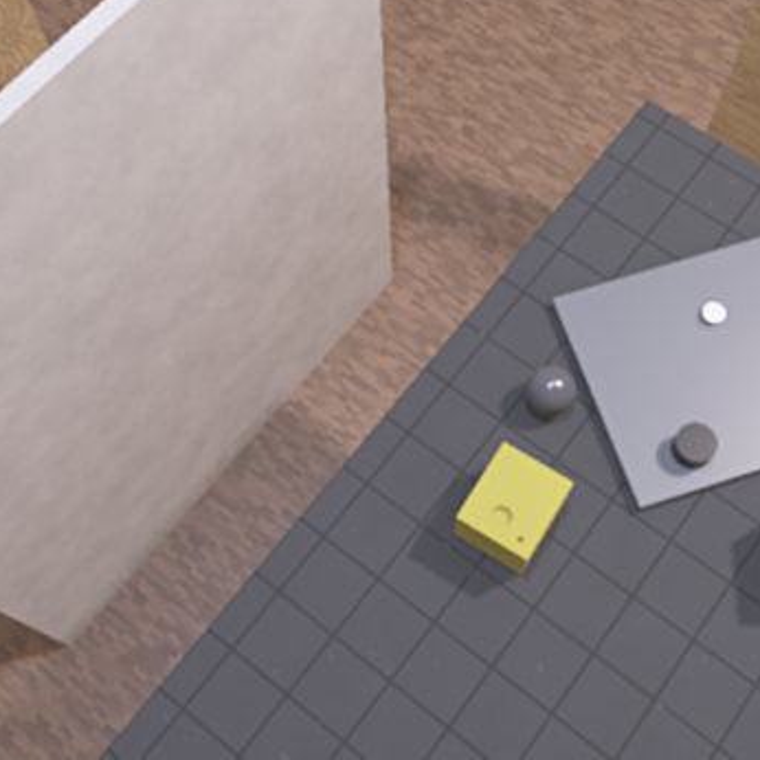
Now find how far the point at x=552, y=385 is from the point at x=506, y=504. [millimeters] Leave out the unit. 105
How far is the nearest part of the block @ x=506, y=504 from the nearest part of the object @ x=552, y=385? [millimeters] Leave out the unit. 46
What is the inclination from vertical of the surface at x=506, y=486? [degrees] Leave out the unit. 90
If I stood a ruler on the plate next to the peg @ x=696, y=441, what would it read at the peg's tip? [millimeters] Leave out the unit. 19
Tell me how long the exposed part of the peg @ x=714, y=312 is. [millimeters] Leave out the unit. 7
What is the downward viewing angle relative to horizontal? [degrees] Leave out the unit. 67
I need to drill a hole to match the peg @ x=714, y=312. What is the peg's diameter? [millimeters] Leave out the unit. 17
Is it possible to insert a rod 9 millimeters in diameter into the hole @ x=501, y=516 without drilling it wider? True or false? True
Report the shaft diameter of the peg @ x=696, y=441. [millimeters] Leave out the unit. 32
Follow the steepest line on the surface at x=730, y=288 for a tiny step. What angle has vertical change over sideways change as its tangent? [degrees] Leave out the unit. 0
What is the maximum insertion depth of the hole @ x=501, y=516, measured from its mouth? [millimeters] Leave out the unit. 5
